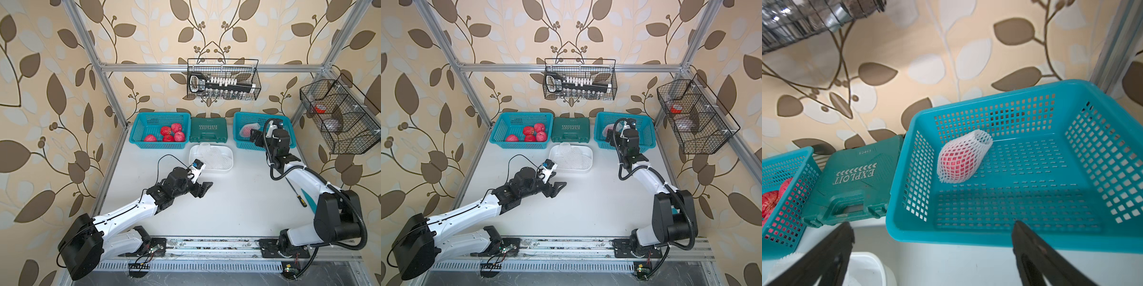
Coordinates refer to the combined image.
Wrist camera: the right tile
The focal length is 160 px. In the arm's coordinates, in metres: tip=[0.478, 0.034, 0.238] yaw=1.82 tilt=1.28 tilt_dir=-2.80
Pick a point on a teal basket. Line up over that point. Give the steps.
Teal basket: pixel (1068, 237)
Where the gripper would land: (976, 285)
Offset right in the picture ≈ 0.110 m
Offset up in the picture ≈ 0.022 m
Picture right, in the arm's axes = (cos(yaw), sin(yaw)) = (cos(1.82), sin(1.82)) = (-0.247, 0.969)
Picture up, in the arm's axes = (-sin(yaw), cos(yaw)) = (-0.969, -0.247)
Move = offset right × picture right + offset up × picture up = 0.110 × (-0.247, 0.969) + 0.022 × (-0.969, -0.247) = (-0.048, 0.101) m
New position = tip + move = (0.478, 0.034) + (-0.048, 0.101) = (0.430, 0.135) m
Distance to move = √((-0.048)² + 0.101²) = 0.112 m
Lined up before the move (within 0.02 m)? 0.112 ≥ 0.02, so no
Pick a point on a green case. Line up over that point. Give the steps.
Green case: pixel (854, 183)
Where the gripper would land: (976, 285)
Offset right in the picture ≈ -0.240 m
Offset up in the picture ≈ 0.172 m
Picture right, in the arm's axes = (cos(yaw), sin(yaw)) = (cos(1.82), sin(1.82)) = (-0.247, 0.969)
Picture up, in the arm's axes = (-sin(yaw), cos(yaw)) = (-0.969, -0.247)
Move = offset right × picture right + offset up × picture up = -0.240 × (-0.247, 0.969) + 0.172 × (-0.969, -0.247) = (-0.107, -0.275) m
New position = tip + move = (0.478, 0.034) + (-0.107, -0.275) = (0.371, -0.241) m
Distance to move = √((-0.107)² + (-0.275)²) = 0.295 m
Lined up before the move (within 0.02 m)? 0.295 ≥ 0.02, so no
